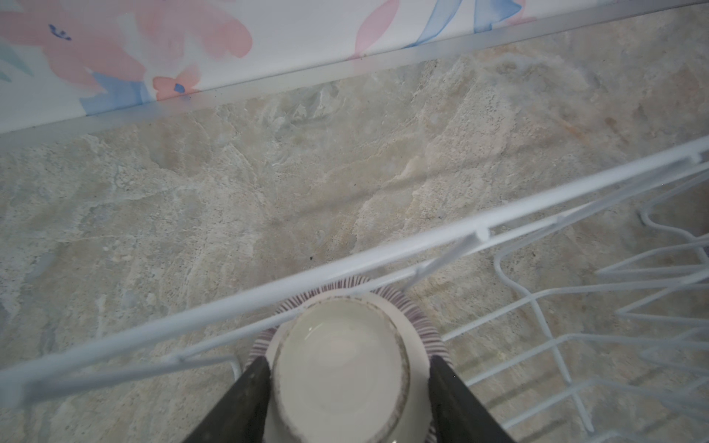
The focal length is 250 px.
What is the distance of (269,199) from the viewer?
0.184m

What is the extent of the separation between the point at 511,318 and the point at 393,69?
214mm

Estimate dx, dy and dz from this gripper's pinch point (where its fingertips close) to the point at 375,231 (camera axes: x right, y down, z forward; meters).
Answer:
(0.021, -0.048, 0.092)

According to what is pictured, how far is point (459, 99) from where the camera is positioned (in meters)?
0.223

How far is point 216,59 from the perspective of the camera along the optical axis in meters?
0.202

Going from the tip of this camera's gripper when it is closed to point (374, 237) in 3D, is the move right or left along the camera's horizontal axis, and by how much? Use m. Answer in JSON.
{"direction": "right", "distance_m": 0.020}

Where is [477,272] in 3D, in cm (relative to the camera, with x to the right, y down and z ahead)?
(9.6, 3.2, 18.5)

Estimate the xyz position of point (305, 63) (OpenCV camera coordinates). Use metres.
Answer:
(-0.040, -0.141, 0.228)

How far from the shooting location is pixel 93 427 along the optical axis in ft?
0.466

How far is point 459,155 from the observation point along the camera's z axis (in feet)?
0.684

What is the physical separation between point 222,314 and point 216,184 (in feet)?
0.470

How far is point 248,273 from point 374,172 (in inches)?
4.59

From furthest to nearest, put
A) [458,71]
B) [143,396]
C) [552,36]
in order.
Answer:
[552,36] > [458,71] > [143,396]

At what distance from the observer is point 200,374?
153 mm

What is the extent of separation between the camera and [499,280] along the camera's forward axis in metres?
0.185

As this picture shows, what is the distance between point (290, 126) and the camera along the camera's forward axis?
200 millimetres

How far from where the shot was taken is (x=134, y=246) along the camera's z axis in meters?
0.167

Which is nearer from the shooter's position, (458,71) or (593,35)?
(458,71)

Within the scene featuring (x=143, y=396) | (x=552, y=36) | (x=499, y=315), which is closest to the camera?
(x=143, y=396)

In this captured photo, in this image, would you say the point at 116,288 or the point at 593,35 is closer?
the point at 116,288

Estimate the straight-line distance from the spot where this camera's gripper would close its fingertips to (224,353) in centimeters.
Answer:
10.3

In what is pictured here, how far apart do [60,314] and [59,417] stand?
55 millimetres

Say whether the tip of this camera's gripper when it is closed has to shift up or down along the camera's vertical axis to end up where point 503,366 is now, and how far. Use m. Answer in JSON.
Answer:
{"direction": "down", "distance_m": 0.038}

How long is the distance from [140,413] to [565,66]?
17.00 inches

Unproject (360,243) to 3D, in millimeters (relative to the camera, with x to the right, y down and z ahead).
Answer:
(8, 11, 183)

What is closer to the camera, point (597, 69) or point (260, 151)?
point (260, 151)

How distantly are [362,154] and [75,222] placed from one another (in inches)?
8.08
